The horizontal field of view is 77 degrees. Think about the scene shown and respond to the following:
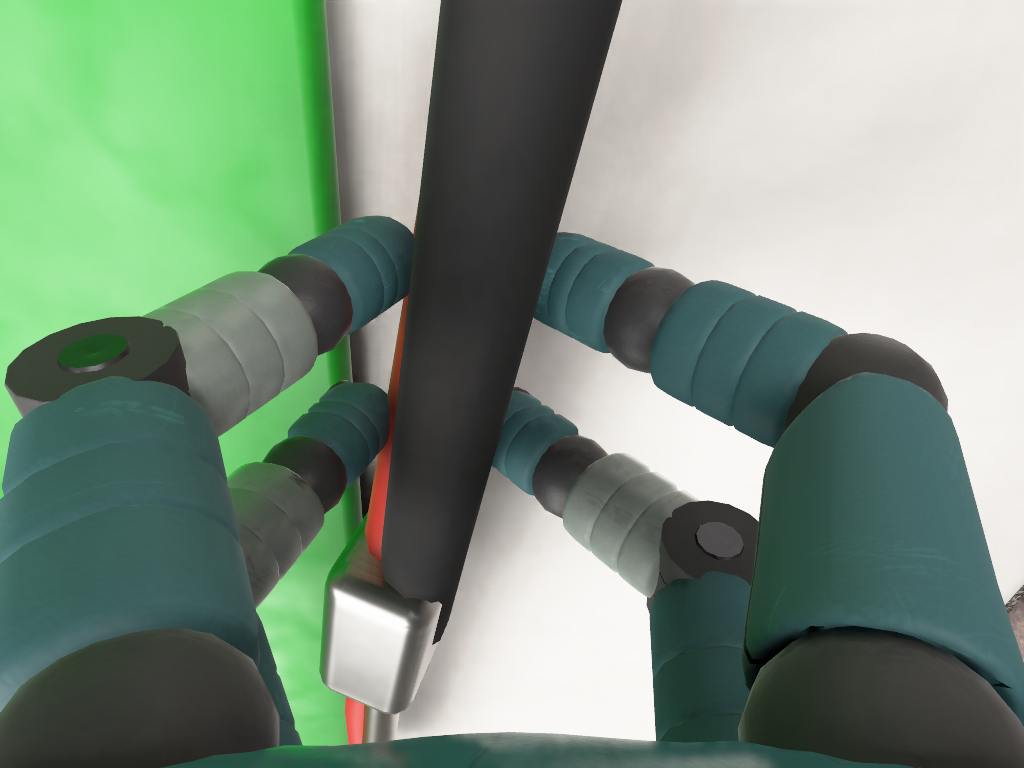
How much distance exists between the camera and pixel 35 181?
131 mm

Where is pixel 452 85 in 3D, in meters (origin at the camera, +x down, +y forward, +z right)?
(-0.034, 0.072, -0.007)

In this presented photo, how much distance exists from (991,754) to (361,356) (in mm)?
150

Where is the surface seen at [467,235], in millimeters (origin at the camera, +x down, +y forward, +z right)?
(-19, 82, -6)

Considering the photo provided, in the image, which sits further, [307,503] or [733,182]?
[733,182]

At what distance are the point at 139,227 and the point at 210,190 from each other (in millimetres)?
19

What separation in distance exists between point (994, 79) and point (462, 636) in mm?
228

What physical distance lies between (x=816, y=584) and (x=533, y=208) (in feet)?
0.174

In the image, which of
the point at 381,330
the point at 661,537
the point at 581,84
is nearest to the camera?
the point at 581,84

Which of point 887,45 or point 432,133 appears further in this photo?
point 887,45

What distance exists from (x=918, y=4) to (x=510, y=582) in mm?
192

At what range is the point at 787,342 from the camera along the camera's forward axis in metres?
0.079

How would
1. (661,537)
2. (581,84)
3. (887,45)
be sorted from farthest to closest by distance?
(887,45) > (661,537) > (581,84)

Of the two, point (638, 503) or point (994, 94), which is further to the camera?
point (994, 94)

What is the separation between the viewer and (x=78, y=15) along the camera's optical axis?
0.113 m

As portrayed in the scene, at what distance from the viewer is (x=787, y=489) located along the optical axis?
2.46 inches

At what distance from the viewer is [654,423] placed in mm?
183

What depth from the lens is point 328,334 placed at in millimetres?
96

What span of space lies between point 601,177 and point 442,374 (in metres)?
0.068

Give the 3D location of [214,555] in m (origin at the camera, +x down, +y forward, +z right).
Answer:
(0.015, 0.055, -0.025)

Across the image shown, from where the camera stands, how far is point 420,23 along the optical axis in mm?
123

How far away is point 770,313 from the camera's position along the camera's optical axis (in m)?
0.082

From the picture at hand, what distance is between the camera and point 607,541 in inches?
4.22
